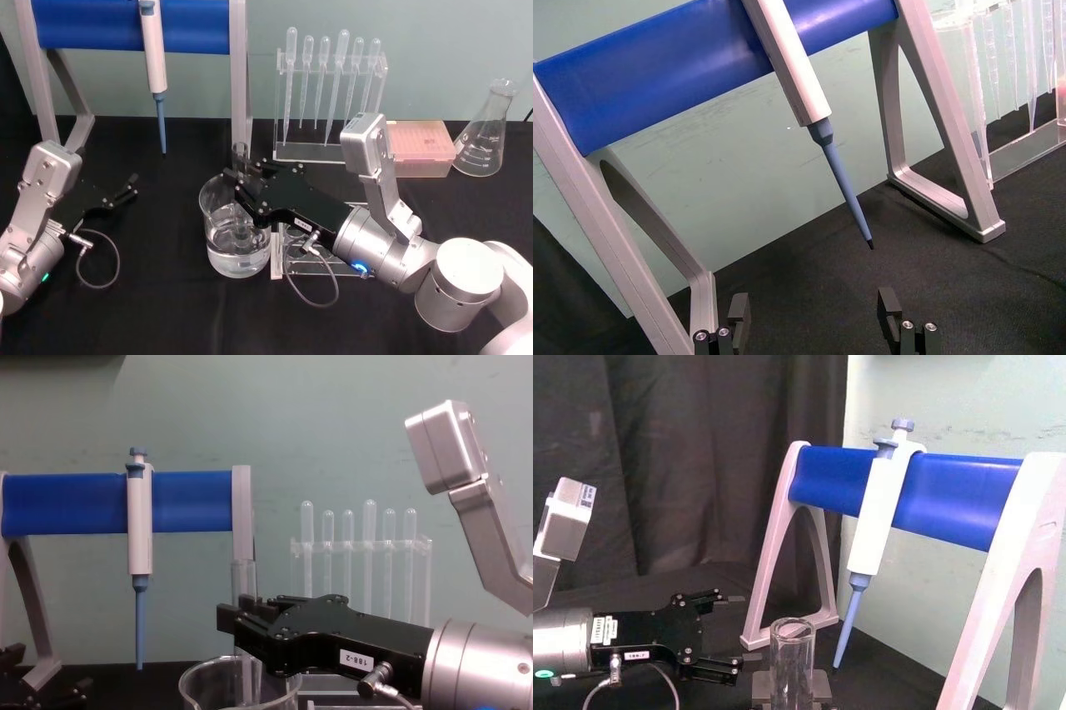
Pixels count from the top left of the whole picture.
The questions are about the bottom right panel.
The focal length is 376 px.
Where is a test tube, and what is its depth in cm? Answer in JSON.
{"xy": [793, 650], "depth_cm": 13.6}
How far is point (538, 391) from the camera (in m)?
0.564
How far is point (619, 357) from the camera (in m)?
0.613
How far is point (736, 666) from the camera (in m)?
0.347
